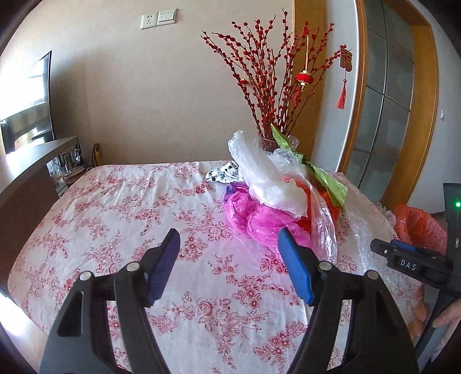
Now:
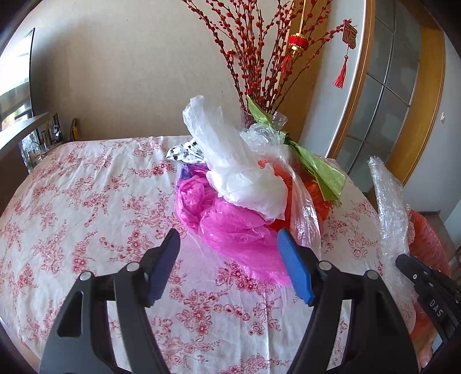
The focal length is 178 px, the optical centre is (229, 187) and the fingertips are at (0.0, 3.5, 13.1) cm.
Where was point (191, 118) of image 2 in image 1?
[235, 148]
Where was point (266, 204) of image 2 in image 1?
[294, 206]
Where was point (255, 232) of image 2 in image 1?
[288, 226]
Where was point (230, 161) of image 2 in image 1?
[265, 179]
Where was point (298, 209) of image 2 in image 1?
[316, 210]
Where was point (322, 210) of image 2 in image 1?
[334, 211]
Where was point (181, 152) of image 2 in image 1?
[218, 174]
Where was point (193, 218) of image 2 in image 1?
[242, 221]
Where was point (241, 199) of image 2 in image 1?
[277, 203]
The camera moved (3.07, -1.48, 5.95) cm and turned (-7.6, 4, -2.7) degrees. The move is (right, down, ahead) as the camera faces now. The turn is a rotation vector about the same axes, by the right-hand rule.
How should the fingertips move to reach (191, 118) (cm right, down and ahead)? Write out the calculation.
Same point in image 1: (235, 148)
Lens distortion: too large to triangulate
Estimated depth ≈ 15.3 cm
Right of the camera ≈ -3.5 cm
Down from the camera ≈ -6.4 cm
From the fingertips = (right, down, depth) - fingertips = (-3.5, -6.4, 15.3) - (0.0, 3.5, 13.1) = (-3.5, -9.9, 2.2) cm
Between the fingers? no
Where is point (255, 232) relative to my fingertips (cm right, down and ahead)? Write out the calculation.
Same point in image 1: (288, 226)
Lens distortion: small
Corrected for the turn = (288, 226) rotated by (7.6, -4, 2.7) degrees = (272, 204)
Disparity in y = 204 - 232 = -28 px
Pixels from centre = 204 - 187 = 17 px
Depth = (focal length · move down - pixels from centre · move ahead) / disparity = (178 · (-1.48) - 17 · 5.95) / (-28) = (-263.44 - 101.15) / (-28) = -364.59 / (-28) = 13.0 cm
Right of the camera = (x - centre x) · depth / focal length = (255 - 229) · 13.0 / 178 = 1.9 cm
Down from the camera = (y - centre y) · depth / focal length = (232 - 187) · 13.0 / 178 = 3.3 cm
From the fingertips = (right, down, depth) - fingertips = (1.9, 3.3, 13.0) - (0.0, 3.5, 13.1) = (1.9, -0.2, -0.1) cm
Between the fingers? yes
